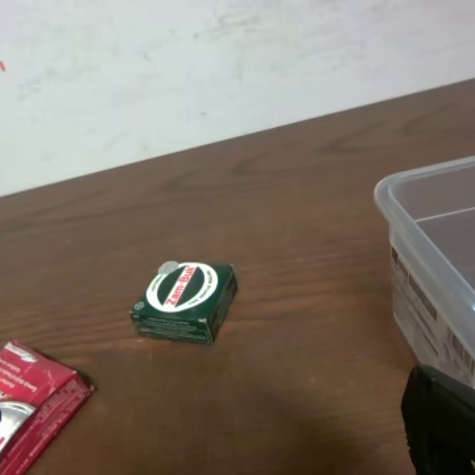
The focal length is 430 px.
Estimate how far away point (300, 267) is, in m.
0.357
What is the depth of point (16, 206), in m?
0.592
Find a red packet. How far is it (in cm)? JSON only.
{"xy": [28, 404], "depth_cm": 26.1}
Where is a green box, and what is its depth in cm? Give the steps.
Position in the image: (185, 302)
Opposite edges: (143, 295), (230, 305)
Span in the image = sqrt((230 - 143)^2 + (305 - 295)^2) = 88 px
Physical span ≈ 6.6 cm
Distance = focal length * physical span / span in the image = 430 * 6.6 / 88 = 32.2 cm
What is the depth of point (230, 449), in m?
0.245
